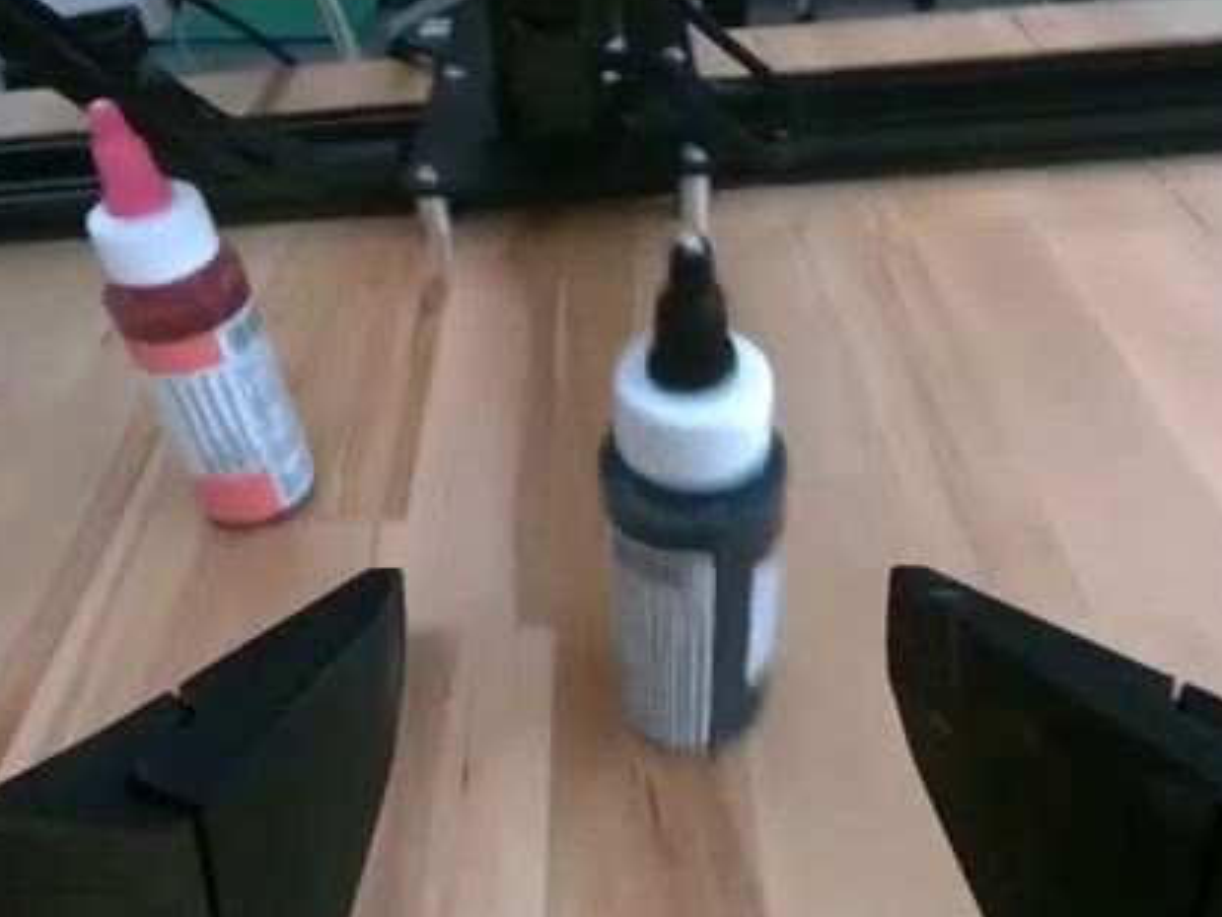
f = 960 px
How wide is the dark bottle, for grasping purposes? A rough figure will do.
About 3 centimetres.
Could you estimate how far the dark bottle is from the camera? A rough figure will do.
About 17 centimetres.
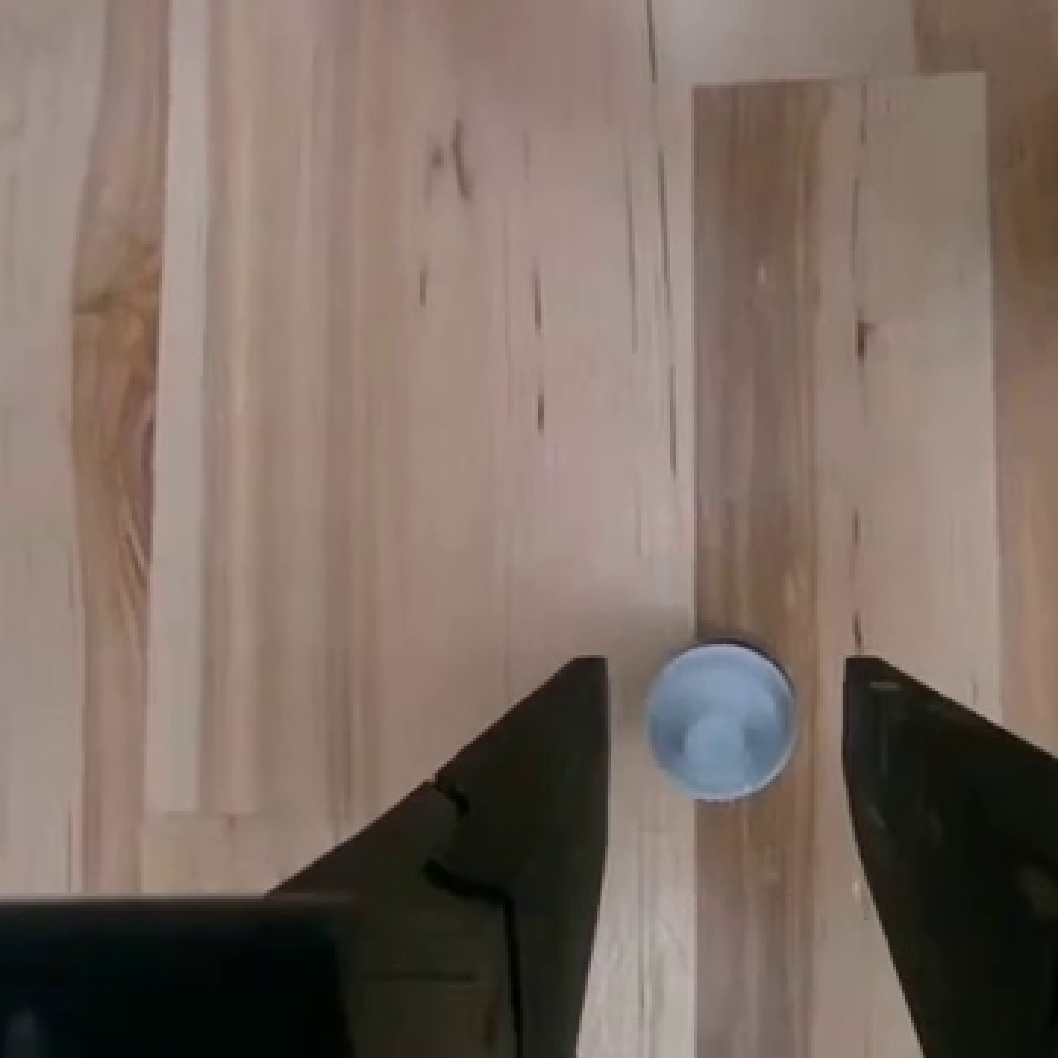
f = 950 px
Could you estimate how far the whitish cap is from the camera? A rough figure will do.
About 11 centimetres.
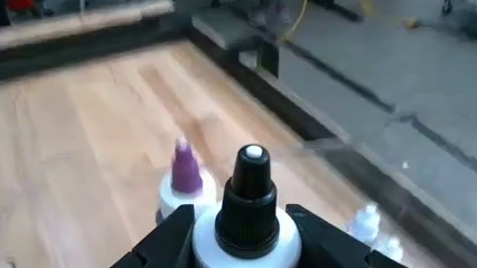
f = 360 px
Could you estimate how far the black-tipped bottle is from the camera? A rough figure will do.
About 8 centimetres.
